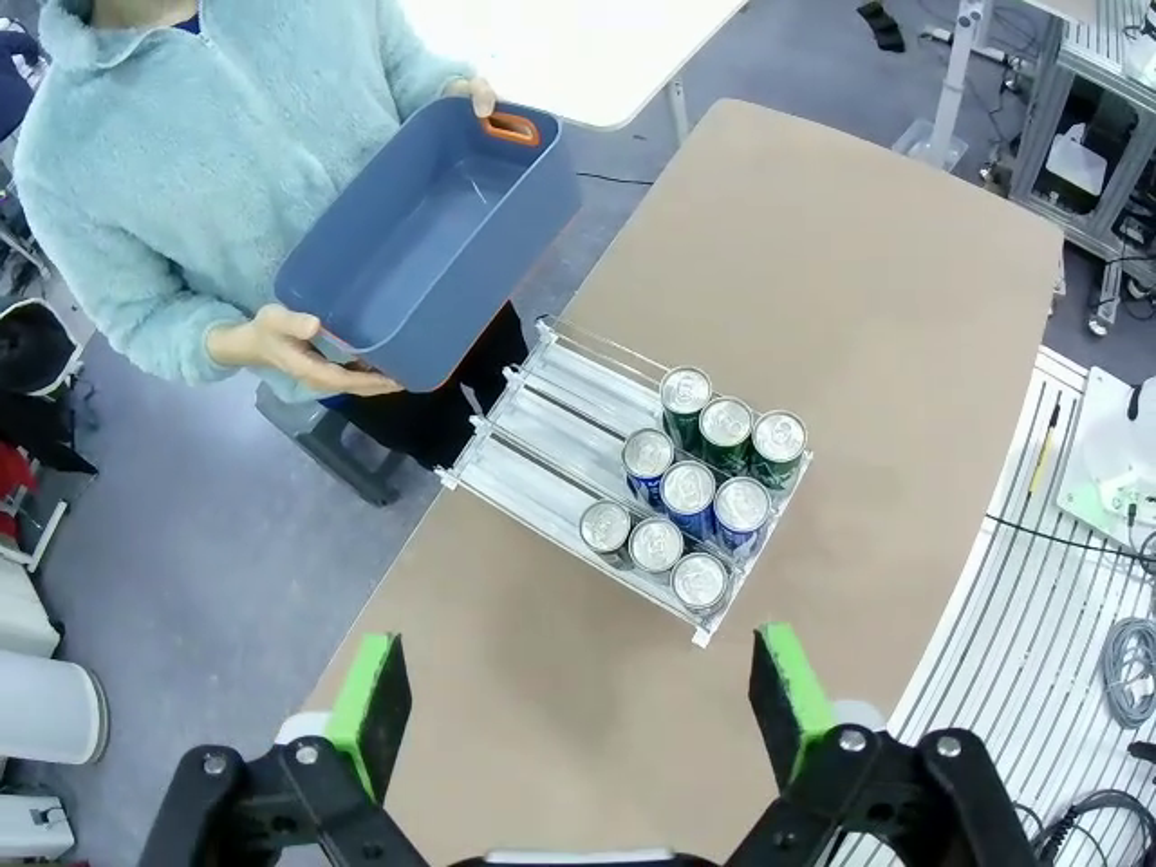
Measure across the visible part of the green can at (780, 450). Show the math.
True size ≈ 4.8 cm
Edge pixels: (754, 444), (803, 456)
Size in pixels = sqrt((803 - 754)^2 + (456 - 444)^2) = 50 px
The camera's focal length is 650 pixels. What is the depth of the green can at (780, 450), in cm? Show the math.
Distance from the camera = focal length * true size / size in pixels = 650 * 4.8 / 50 = 62.4 cm
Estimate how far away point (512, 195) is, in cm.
53.0
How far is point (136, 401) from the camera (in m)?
2.274
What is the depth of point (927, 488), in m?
0.673
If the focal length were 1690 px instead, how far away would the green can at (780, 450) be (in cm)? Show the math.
Distance from the camera = focal length * true size / size in pixels = 1690 * 4.8 / 50 = 162.2 cm
